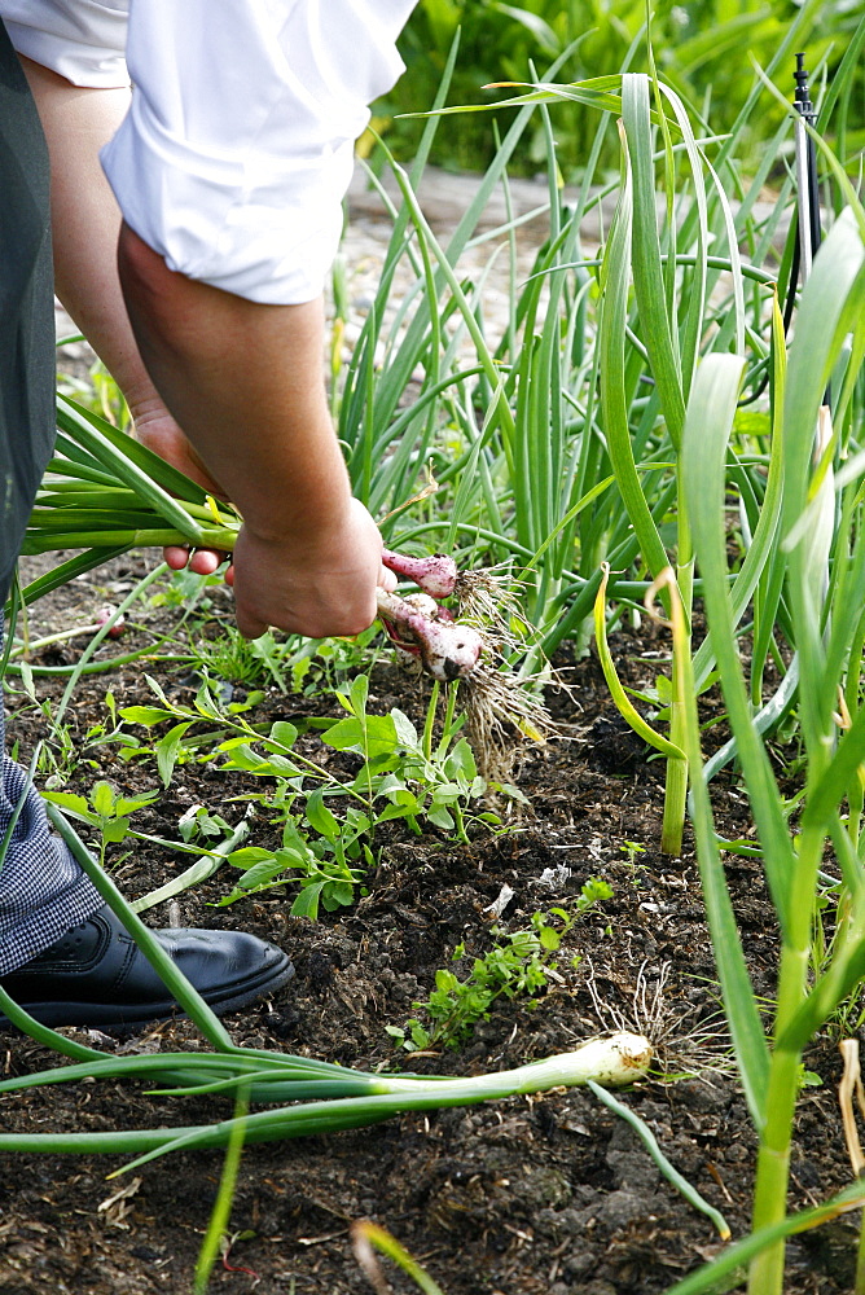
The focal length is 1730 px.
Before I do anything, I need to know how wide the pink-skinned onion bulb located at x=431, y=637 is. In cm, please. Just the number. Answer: 3.2
